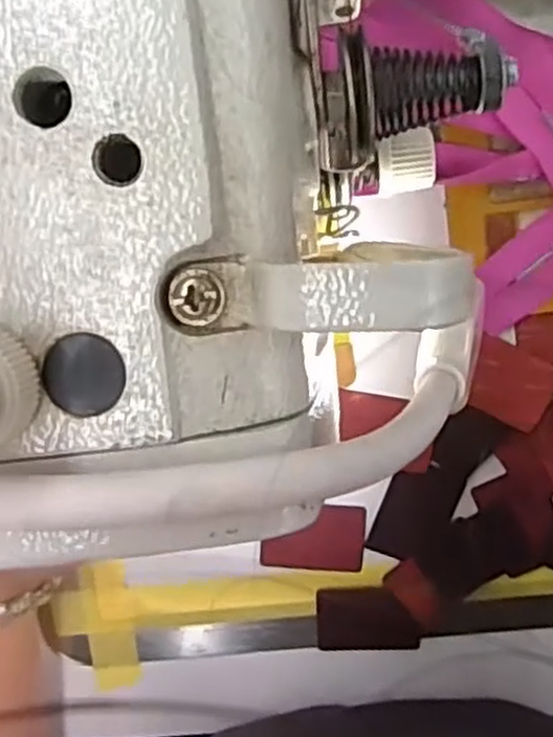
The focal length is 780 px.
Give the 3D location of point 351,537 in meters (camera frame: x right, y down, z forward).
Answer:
(0.038, 0.085, 0.395)

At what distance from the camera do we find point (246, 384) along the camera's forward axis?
0.126 m

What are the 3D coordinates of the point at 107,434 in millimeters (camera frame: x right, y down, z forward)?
(-26, 10, 122)

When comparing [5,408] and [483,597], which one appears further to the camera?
[483,597]

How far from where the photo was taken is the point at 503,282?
0.363 metres

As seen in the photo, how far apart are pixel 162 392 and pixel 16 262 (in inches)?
1.16

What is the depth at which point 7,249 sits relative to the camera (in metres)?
0.118

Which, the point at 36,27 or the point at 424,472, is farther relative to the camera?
the point at 424,472

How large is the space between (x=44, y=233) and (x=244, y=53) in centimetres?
4.1

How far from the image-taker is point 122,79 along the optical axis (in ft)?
0.373

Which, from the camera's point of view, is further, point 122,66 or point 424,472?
point 424,472

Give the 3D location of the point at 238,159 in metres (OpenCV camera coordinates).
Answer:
(-0.006, -0.032, 0.121)

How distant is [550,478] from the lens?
38.0 centimetres

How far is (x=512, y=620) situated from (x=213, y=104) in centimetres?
35.0

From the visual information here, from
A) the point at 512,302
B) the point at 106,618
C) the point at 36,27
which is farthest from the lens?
the point at 106,618

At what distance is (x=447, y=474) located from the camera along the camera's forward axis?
0.386 metres

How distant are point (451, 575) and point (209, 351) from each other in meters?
0.306

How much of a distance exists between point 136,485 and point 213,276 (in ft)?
0.111

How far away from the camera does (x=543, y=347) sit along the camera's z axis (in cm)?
37.2

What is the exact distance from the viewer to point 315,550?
39.8cm

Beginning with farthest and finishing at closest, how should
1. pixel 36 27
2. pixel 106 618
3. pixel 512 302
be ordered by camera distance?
pixel 106 618, pixel 512 302, pixel 36 27

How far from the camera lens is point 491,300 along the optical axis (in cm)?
36.6

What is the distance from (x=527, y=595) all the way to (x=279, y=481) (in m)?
0.315
